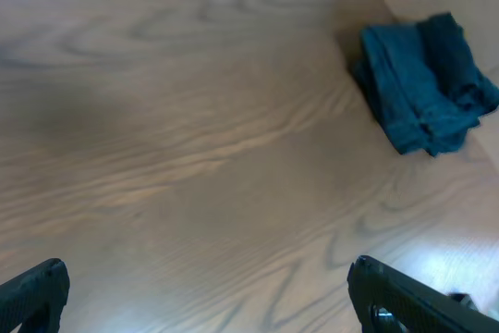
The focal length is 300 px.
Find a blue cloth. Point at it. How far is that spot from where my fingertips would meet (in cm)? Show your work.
Where the fingertips would meet: pixel (206, 273), depth ≈ 9.5 cm
Blue cloth: pixel (430, 92), depth ≈ 57.4 cm
Forward = object depth - fingertip depth = 57.4 - 9.5 = 47.9 cm
Right of the fingertips ≈ 42.8 cm
Down from the fingertips ≈ -17.7 cm
Straight-line distance = √(forward² + right² + down²) = √(47.9² + 42.8² + (-17.7)²) = 66.6 cm
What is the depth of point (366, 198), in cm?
53.8
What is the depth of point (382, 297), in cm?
7.8
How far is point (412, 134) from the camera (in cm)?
58.2
